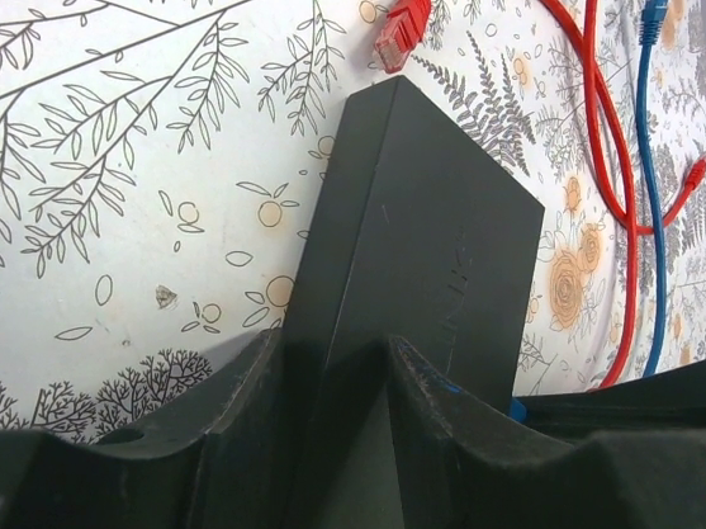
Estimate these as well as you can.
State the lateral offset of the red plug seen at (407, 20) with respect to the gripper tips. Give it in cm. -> 2.3 cm right.
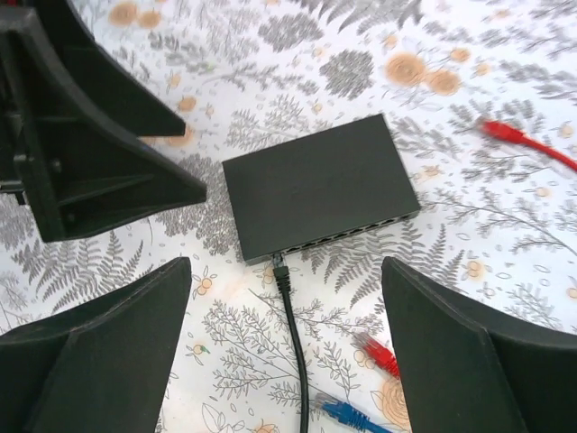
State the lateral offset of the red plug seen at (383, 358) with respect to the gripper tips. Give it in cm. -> 7.6 cm right.
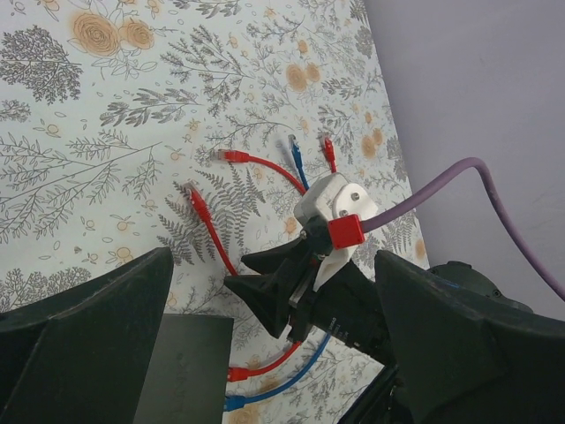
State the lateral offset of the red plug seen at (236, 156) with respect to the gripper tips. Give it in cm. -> 4.5 cm left.
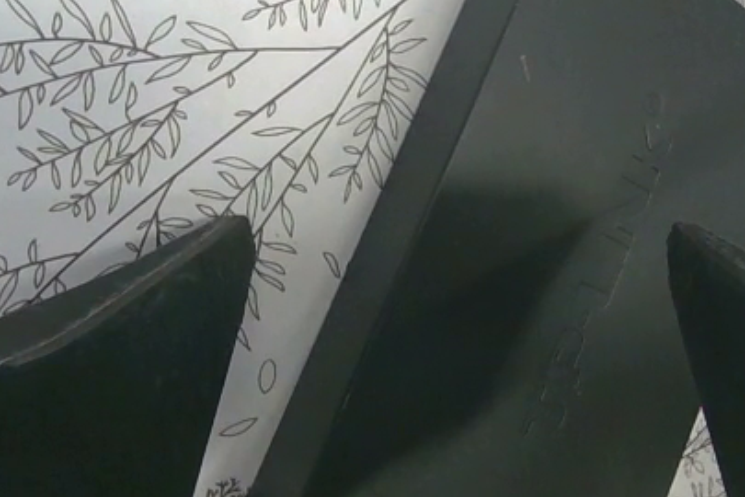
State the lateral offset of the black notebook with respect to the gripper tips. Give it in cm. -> 0.6 cm right.
